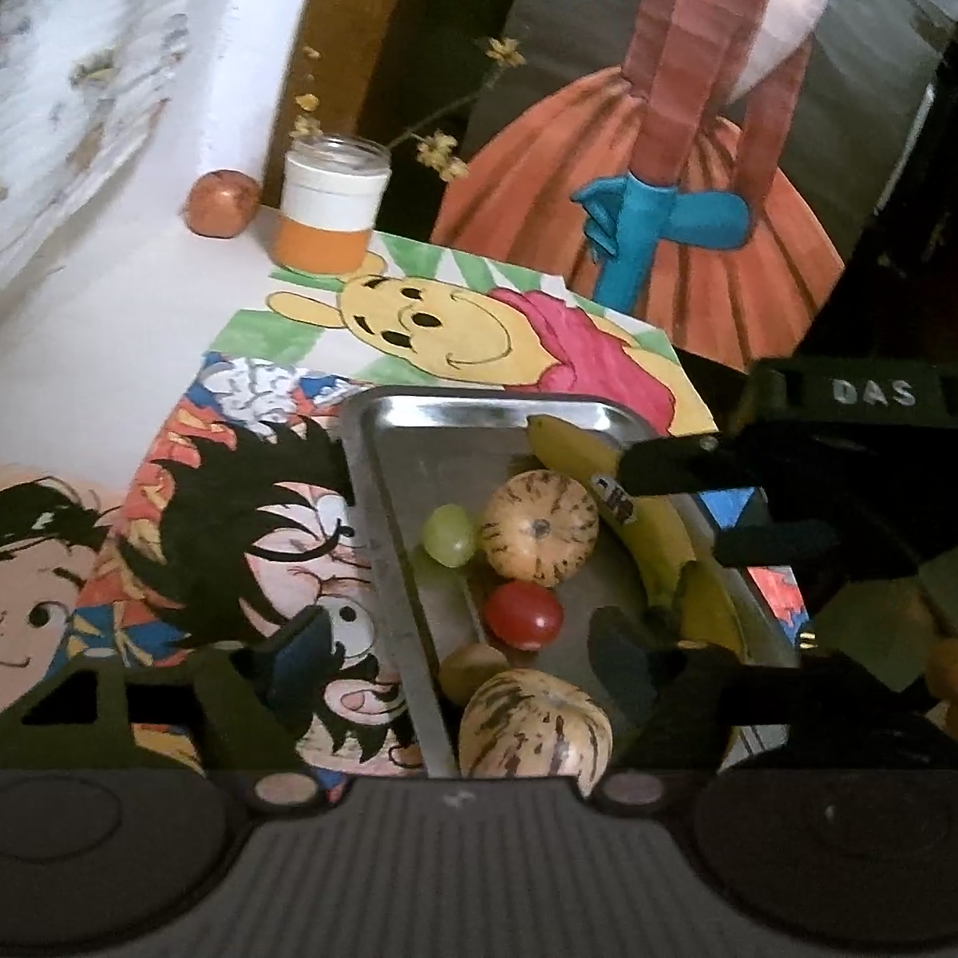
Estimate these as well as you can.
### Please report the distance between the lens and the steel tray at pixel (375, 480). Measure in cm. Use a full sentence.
The steel tray at pixel (375, 480) lies at roughly 28.2 centimeters from the camera.

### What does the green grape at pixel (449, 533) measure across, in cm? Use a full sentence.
The estimated width of the green grape at pixel (449, 533) is 2.7 centimeters.

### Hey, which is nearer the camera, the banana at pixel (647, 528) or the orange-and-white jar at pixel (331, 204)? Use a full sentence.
Checking the banana at pixel (647, 528) against the orange-and-white jar at pixel (331, 204), the one with less depth is the banana.

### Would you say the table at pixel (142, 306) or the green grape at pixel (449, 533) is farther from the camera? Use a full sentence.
From the camera's viewpoint, the farther of the table at pixel (142, 306) and the green grape at pixel (449, 533) is the table.

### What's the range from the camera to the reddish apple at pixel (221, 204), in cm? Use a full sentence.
The depth of the reddish apple at pixel (221, 204) is 43.3 centimeters.

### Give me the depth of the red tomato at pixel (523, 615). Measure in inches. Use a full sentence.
The distance from the camera to the red tomato at pixel (523, 615) is 9.3 inches.

